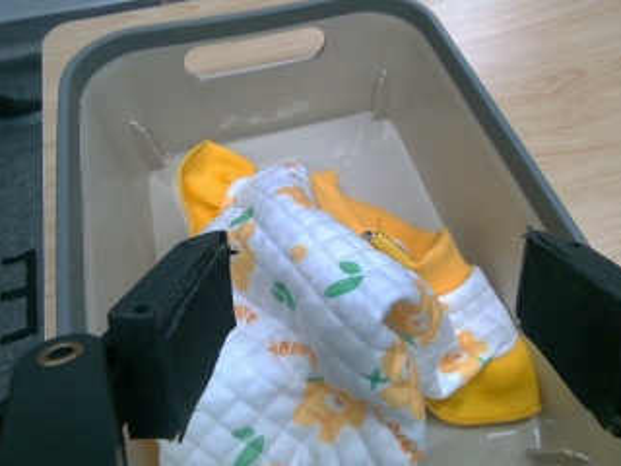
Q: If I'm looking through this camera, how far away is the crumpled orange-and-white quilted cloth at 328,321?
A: About 142 mm from the camera.
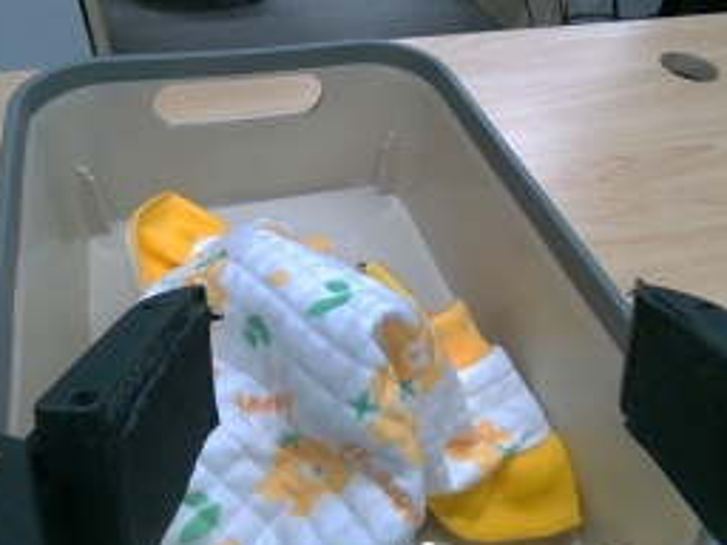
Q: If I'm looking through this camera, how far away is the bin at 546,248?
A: About 235 mm from the camera.
